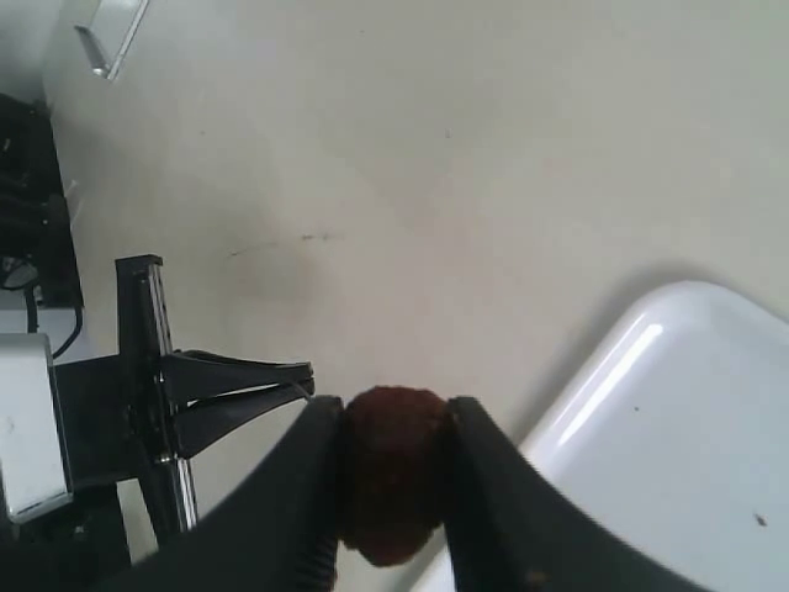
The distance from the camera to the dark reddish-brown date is 10 centimetres.
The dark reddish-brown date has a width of 2 centimetres.
